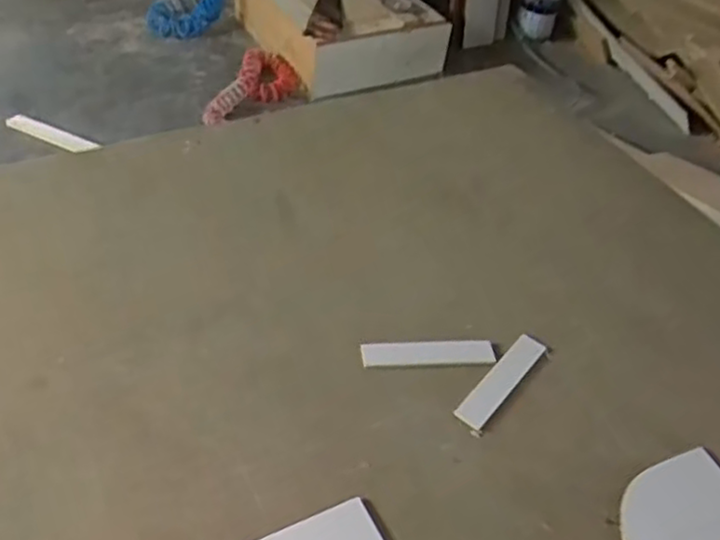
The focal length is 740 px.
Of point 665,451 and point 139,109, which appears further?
point 139,109

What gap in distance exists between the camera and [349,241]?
0.97 m

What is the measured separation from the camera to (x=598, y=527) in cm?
69.9

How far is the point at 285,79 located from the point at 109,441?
2.14 metres

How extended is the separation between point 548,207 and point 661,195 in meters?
0.17

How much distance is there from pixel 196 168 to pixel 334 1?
1953 millimetres

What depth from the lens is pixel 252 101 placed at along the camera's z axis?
253.8 cm

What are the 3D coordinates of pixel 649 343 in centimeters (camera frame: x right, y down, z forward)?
(35.6, 9.0, 91.7)

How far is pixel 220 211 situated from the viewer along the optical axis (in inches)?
37.61

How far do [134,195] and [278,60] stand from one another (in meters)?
1.87

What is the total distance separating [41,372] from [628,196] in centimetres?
79.7

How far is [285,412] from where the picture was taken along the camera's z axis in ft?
2.50

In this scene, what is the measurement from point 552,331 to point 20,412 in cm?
59.2

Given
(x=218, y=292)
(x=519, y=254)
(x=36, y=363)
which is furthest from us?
(x=519, y=254)

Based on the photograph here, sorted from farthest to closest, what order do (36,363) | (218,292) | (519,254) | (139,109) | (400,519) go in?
(139,109), (519,254), (218,292), (36,363), (400,519)

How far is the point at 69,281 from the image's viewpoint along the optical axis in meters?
0.86

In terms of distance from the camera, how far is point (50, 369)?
0.76m

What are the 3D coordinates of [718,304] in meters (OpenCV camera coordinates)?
(0.437, 0.043, 0.911)

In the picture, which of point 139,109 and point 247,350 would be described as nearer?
point 247,350

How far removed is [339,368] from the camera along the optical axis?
81.7 centimetres

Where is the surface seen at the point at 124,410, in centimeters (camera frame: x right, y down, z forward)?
(-23.1, 13.8, 72.1)

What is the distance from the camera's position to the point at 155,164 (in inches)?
40.17

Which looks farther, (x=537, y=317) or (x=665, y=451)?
(x=537, y=317)
